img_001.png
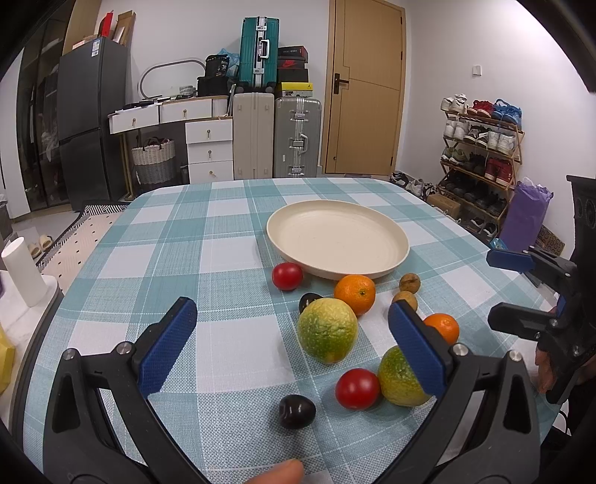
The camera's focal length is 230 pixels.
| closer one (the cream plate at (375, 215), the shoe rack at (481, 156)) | The cream plate. |
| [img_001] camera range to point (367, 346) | 17.7 cm. |
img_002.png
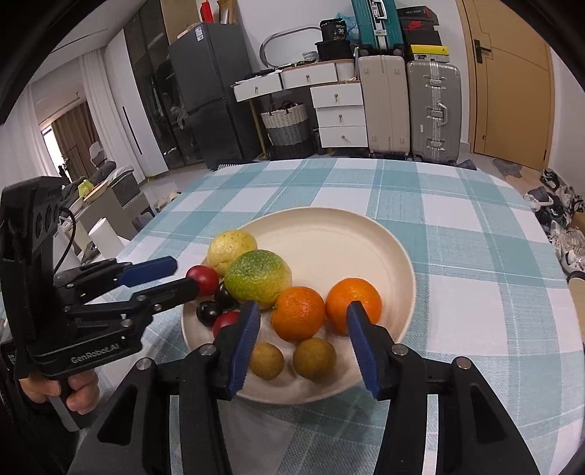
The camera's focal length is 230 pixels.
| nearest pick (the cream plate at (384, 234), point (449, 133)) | The cream plate at (384, 234). |
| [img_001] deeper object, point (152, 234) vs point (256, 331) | Point (152, 234). |
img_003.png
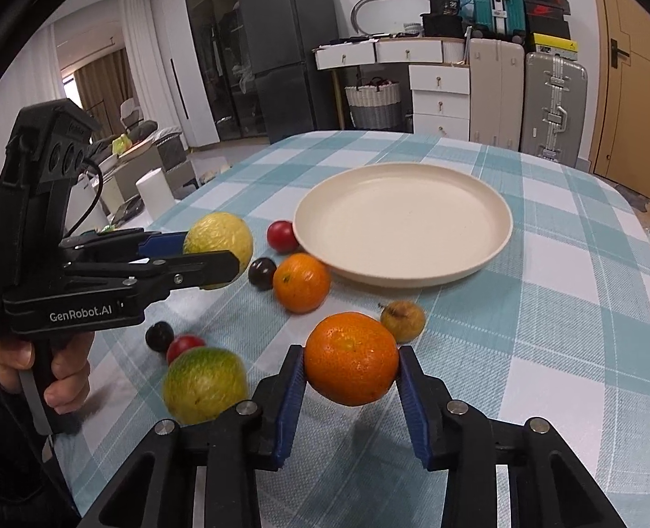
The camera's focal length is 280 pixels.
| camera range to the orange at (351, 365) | 9.6 cm. |
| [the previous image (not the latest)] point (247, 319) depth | 9.8 cm. |
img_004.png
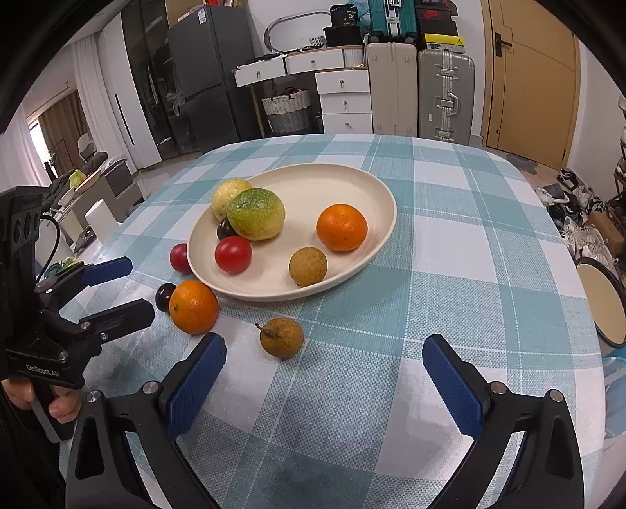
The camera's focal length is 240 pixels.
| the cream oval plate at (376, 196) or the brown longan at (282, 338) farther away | The cream oval plate. |
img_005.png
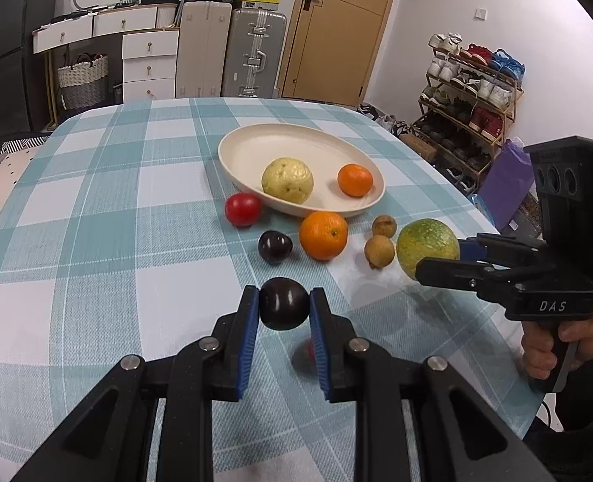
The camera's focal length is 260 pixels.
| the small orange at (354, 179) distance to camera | 27.8 cm. |
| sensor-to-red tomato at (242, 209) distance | 21.0 cm. |
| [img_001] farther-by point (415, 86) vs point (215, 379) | 164.1 cm. |
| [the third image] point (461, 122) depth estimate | 131.1 cm. |
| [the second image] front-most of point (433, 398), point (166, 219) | Point (433, 398). |
